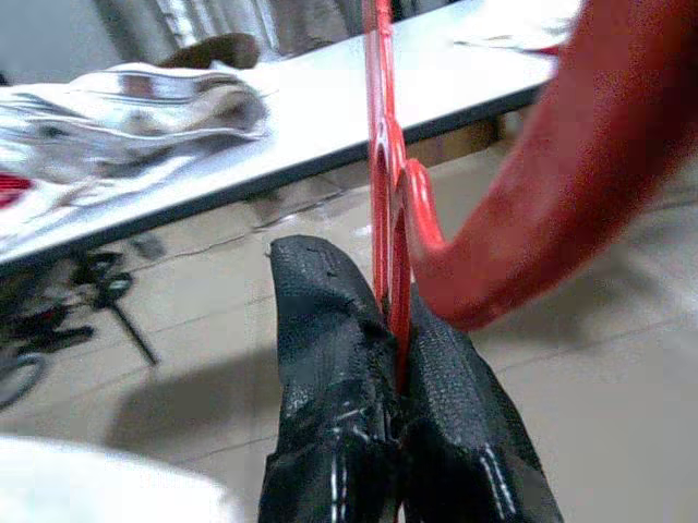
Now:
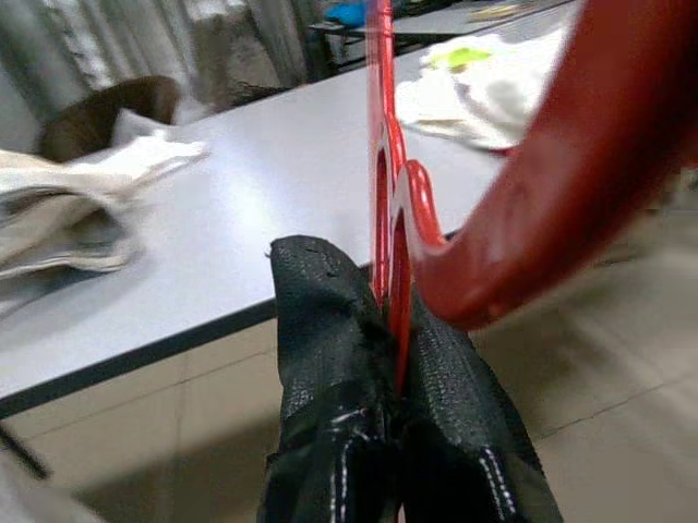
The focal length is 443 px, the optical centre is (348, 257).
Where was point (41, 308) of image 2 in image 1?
[210, 162]
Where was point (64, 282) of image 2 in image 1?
[223, 147]
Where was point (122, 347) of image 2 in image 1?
[276, 170]
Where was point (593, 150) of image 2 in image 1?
on the gripper
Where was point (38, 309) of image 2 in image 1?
[208, 163]
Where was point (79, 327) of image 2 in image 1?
[241, 167]
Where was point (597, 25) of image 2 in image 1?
on the gripper
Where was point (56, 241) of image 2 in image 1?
[216, 119]
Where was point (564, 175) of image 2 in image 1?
on the gripper
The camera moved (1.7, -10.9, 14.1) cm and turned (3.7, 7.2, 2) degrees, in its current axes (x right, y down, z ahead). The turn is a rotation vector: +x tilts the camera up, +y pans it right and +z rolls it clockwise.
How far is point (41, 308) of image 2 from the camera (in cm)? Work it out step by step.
Match in image 1: (210, 162)
Lens distortion: small
Without the rotation = (210, 162) rotated by (-3.7, -7.2, -2) degrees = (145, 194)
Shift in y = 194 − 308 = -114 px
Pixels from centre = 194 − 257 = -63 px
Depth = (focal length × move down − pixels from centre × move ahead) / shift = (443 × (-10.9) − (-63) × 14.1) / (-114) = (-4828.7 − (-888.3)) / (-114) = -3940.4 / (-114) = 34.6 cm
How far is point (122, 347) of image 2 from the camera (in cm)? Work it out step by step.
Match in image 1: (276, 170)
Lens distortion: small
Without the rotation = (276, 170) rotated by (-3.7, -7.2, -2) degrees = (216, 201)
Shift in y = 201 − 347 = -146 px
Pixels from centre = 201 − 257 = -56 px
Depth = (focal length × move down − pixels from centre × move ahead) / shift = (443 × (-10.9) − (-56) × 14.1) / (-146) = (-4828.7 − (-789.6)) / (-146) = -4039.1 / (-146) = 27.7 cm
